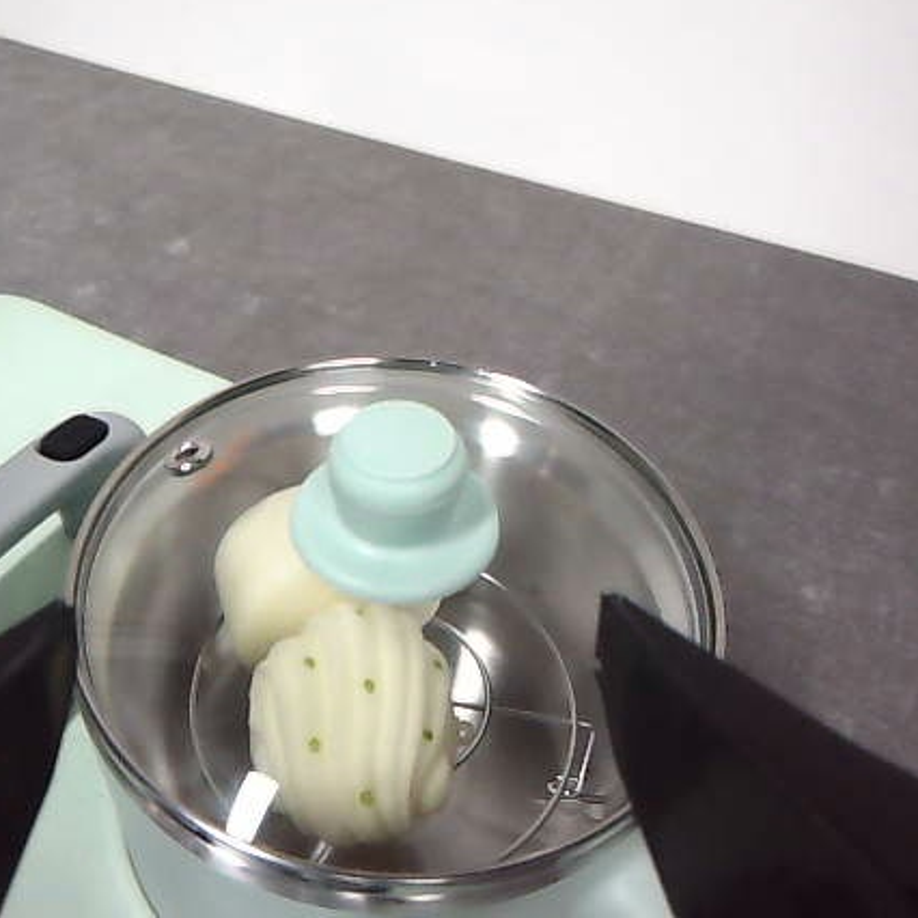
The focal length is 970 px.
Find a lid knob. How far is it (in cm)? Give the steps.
Location: (393, 520)
Endpoints: (333, 447), (468, 583)
Size in the image = √((468 - 333)² + (583 - 447)²) = 192 px
Real size ≈ 4.2 cm
Distance = focal length × real size / size in the image = 970 × 4.2 / 192 = 21.2 cm
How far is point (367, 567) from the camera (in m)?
0.212
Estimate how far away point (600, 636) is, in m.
0.123
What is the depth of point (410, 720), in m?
0.232
